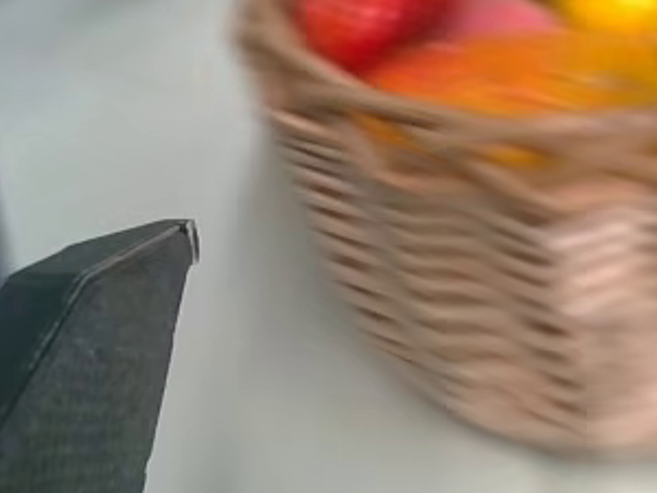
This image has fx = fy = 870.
Checking: how far is the spot at <333, 9> from my camera right now? I need it in inches. Return JSON.
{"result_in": 8.4}
Checking: how far is the spot at <469, 480> from my camera right now? I need it in inches. Return JSON.
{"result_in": 8.3}
Checking: how far is the spot at <141, 480> from my camera right now? I need it in inches. Return JSON.
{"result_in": 3.6}
Checking: how far is the spot at <97, 467> from my camera right now? I need it in inches. Return JSON.
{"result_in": 3.1}
